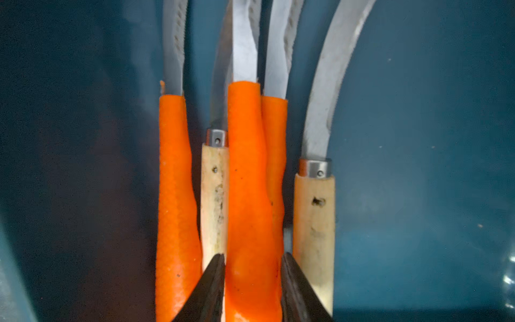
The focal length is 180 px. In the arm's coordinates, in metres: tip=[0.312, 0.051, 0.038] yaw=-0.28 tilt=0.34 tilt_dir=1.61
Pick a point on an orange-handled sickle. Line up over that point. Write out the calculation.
Orange-handled sickle: pixel (245, 167)
Where the gripper would land: (254, 263)
Gap right in the image: about -0.004 m
Gap up in the image: about 0.049 m
Image right, in the arm's axes = (cos(yaw), sin(yaw)) = (cos(-0.28), sin(-0.28)) = (0.961, -0.276)
Image up, in the arm's axes = (-sin(yaw), cos(yaw)) = (0.276, 0.961)
Move = gap right * image right + gap up * image up = -0.004 * (0.961, -0.276) + 0.049 * (0.276, 0.961) = (0.010, 0.048) m
New position = tip + move = (0.312, 0.051) + (0.010, 0.048) = (0.322, 0.099) m
Distance to move = sqrt(0.010^2 + 0.048^2) = 0.049 m
Lined up before the move (within 0.02 m)? 0.049 >= 0.02, so no
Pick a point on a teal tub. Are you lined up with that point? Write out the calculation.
Teal tub: pixel (417, 139)
Where the gripper would land: (254, 263)
Gap right in the image: about 0.087 m
Gap up in the image: about 0.062 m
Image right, in the arm's axes = (cos(yaw), sin(yaw)) = (cos(-0.28), sin(-0.28)) = (0.961, -0.276)
Image up, in the arm's axes = (-sin(yaw), cos(yaw)) = (0.276, 0.961)
Move = gap right * image right + gap up * image up = 0.087 * (0.961, -0.276) + 0.062 * (0.276, 0.961) = (0.101, 0.036) m
New position = tip + move = (0.312, 0.051) + (0.101, 0.036) = (0.413, 0.087) m
Distance to move = sqrt(0.101^2 + 0.036^2) = 0.107 m
Lined up (within 0.02 m)? 0.107 >= 0.02, so no
